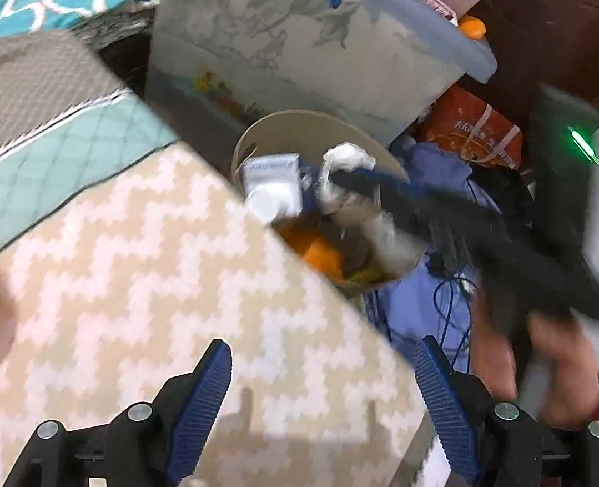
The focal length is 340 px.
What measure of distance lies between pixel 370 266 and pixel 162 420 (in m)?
0.260

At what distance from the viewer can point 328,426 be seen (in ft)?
0.579

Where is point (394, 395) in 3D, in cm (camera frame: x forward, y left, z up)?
(20.3, -6.2, -10.0)

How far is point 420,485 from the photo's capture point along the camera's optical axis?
0.568ft

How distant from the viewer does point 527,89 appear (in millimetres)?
869

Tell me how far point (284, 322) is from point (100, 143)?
187mm

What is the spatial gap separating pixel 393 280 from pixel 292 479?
0.626 ft

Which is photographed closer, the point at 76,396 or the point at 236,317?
the point at 76,396

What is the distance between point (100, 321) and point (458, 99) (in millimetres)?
1038

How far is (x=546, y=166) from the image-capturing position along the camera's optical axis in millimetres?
122

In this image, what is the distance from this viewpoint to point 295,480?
5.95 inches

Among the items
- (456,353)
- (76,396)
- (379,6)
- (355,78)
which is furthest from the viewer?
(456,353)

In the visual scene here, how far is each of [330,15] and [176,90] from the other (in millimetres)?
267

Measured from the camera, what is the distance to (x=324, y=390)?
188 millimetres

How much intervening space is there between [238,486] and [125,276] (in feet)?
0.423

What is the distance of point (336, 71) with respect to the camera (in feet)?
1.098

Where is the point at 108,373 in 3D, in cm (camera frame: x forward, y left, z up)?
(14.4, 9.8, -6.4)

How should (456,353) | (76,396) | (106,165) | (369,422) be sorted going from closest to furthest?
1. (76,396)
2. (369,422)
3. (106,165)
4. (456,353)

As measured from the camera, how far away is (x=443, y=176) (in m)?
0.690

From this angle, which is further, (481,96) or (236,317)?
(481,96)

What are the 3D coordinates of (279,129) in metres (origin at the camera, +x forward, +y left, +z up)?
(0.340, 0.022, 0.119)

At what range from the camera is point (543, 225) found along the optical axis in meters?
0.128

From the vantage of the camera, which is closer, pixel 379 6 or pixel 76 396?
pixel 76 396
